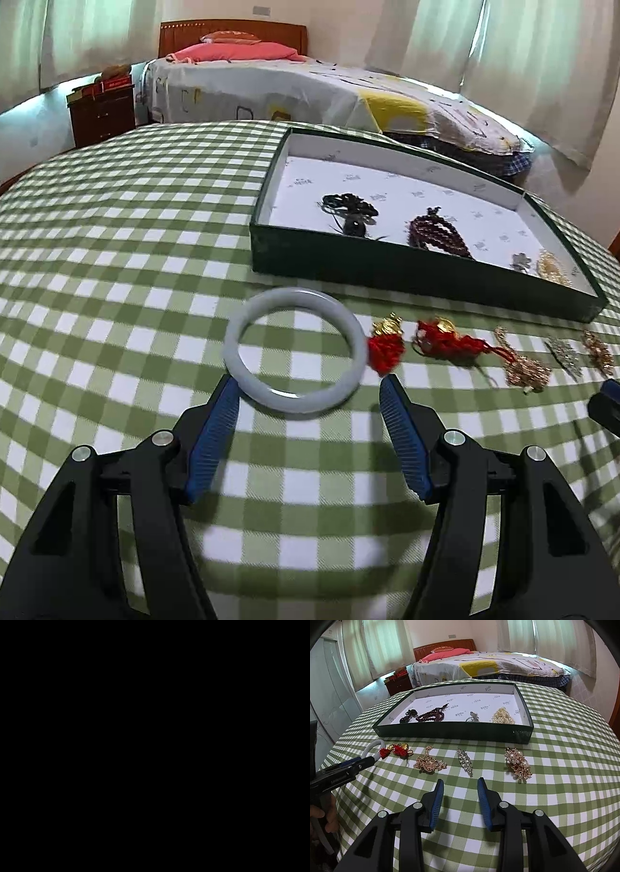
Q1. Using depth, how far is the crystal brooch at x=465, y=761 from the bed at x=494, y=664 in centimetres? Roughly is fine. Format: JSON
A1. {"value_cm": 61}

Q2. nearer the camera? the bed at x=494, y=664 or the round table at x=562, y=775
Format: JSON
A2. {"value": "round table"}

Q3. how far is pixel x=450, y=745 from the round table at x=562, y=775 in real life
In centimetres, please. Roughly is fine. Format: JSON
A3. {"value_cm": 18}

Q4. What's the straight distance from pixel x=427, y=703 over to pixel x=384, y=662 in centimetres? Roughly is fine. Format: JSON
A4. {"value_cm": 231}

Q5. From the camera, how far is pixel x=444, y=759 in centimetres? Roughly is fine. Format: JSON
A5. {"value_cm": 17}

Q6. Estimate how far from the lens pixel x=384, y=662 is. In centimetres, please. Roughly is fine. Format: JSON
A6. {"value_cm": 147}

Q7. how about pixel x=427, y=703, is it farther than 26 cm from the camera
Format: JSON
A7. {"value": true}

